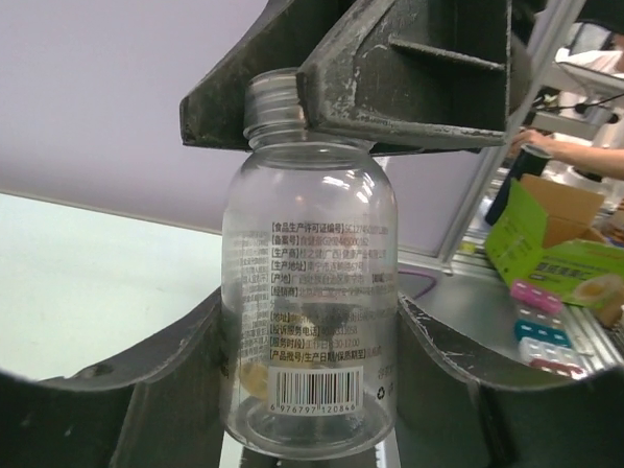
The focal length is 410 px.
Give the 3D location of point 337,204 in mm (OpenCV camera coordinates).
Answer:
(7, -8, 106)

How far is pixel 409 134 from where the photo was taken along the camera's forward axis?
0.356 ft

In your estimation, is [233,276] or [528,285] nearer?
[233,276]

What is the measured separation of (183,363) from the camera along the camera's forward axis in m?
0.08

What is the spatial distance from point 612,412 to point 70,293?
68.2cm

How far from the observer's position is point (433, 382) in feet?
0.28

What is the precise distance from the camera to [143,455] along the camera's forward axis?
0.209 ft

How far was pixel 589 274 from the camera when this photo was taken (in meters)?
0.79

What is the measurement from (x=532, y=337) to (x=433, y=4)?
717 millimetres

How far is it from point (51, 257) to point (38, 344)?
173mm

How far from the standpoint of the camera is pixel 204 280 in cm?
67.9

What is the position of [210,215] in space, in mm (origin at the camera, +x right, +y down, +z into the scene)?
(-206, -37, 828)

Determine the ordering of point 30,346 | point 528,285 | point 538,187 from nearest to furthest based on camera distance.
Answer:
point 30,346, point 528,285, point 538,187

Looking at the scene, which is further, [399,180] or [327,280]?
[399,180]

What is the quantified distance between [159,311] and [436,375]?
589 mm

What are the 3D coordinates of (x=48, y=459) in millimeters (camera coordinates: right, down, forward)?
(-30, 25, 46)

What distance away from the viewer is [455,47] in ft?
0.45

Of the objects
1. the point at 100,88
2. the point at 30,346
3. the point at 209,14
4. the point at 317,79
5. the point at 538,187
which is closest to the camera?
the point at 317,79

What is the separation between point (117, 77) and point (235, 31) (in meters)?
0.22

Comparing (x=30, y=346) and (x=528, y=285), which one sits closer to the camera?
(x=30, y=346)

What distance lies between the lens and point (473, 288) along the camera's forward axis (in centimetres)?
81.2

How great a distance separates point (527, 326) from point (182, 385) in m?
0.77

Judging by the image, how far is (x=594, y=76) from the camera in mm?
759
